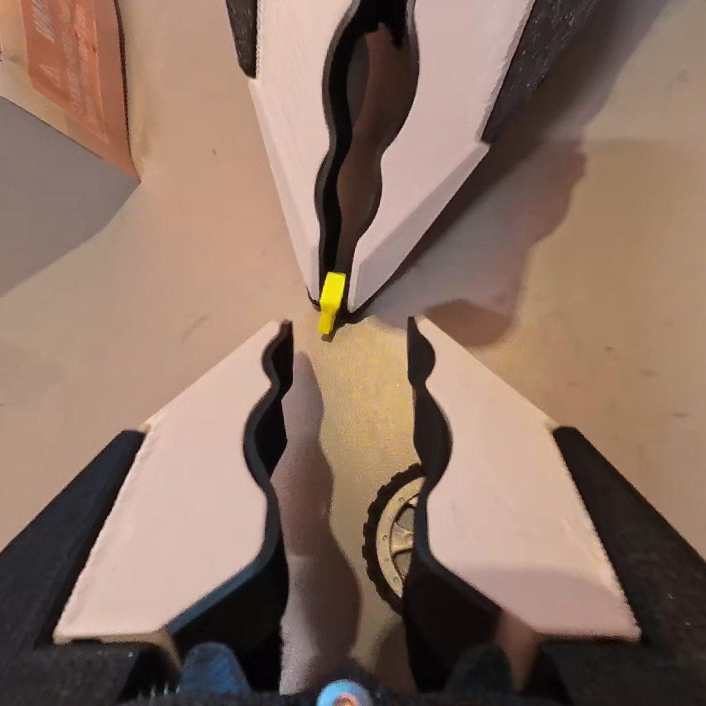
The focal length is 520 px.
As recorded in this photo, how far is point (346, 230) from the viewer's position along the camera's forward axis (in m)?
0.182

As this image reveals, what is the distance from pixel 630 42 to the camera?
18.7 cm

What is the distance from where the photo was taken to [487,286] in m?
0.169

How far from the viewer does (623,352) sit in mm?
157

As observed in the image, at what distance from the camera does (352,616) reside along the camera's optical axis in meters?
0.146

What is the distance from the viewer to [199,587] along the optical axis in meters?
0.066

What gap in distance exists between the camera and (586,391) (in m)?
0.155

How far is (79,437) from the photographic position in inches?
6.81

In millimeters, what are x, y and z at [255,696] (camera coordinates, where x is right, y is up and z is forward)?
(-10, -35, 51)

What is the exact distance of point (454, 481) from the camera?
0.082m
